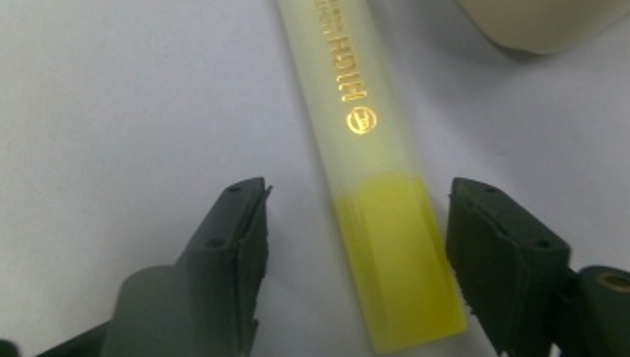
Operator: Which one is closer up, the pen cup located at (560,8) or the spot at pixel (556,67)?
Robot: pen cup located at (560,8)
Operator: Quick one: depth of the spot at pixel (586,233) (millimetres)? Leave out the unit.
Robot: 114
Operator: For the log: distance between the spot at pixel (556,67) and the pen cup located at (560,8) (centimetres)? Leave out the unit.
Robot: 3.3
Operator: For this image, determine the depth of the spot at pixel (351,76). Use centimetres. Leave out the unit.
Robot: 11.3
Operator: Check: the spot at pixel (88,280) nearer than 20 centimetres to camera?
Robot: Yes
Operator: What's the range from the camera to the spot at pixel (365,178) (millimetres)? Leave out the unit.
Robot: 104
